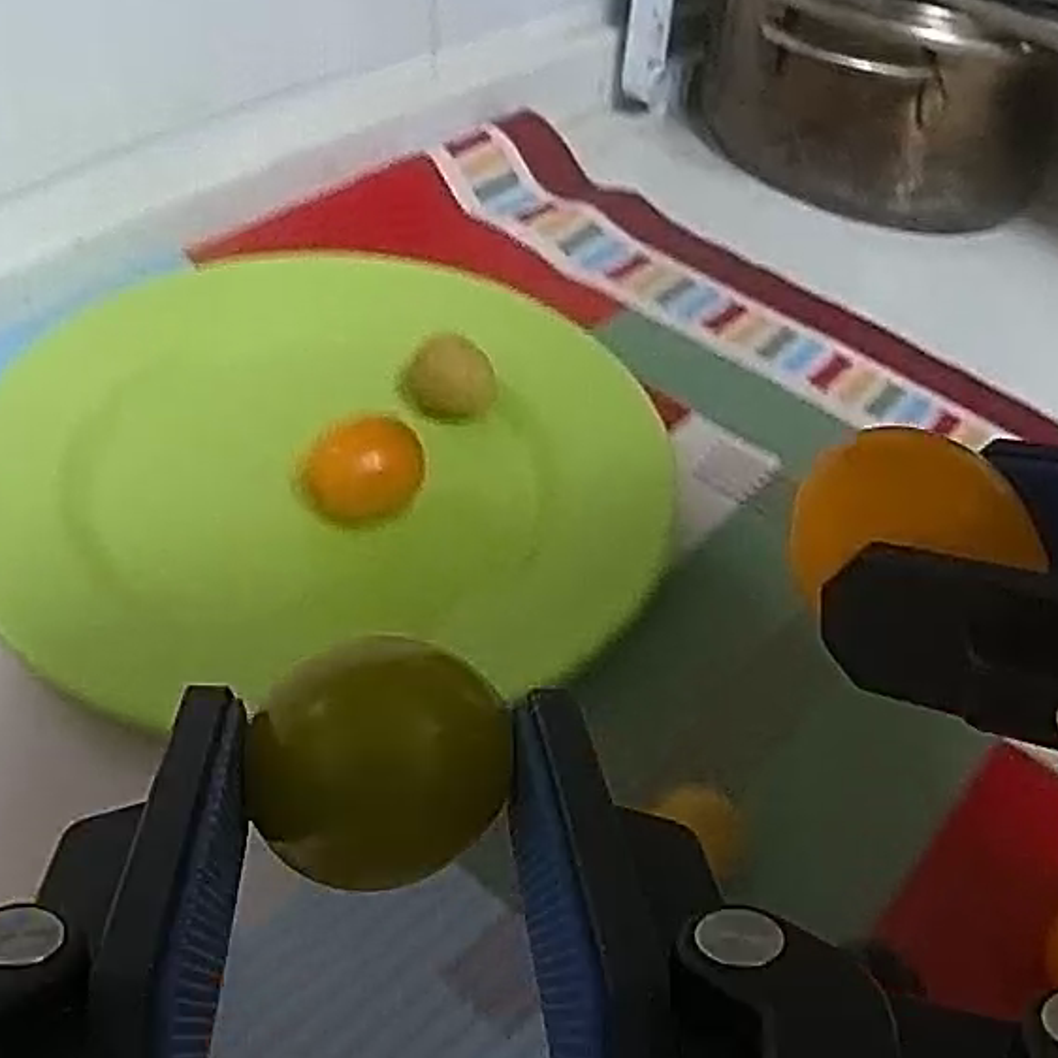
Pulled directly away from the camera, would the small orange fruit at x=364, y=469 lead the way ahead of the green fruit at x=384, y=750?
yes
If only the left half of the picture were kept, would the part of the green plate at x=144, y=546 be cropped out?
no
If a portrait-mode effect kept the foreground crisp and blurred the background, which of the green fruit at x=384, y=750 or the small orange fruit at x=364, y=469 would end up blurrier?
the small orange fruit
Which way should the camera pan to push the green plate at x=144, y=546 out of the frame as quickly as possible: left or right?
right
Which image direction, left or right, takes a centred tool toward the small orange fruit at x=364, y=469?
left
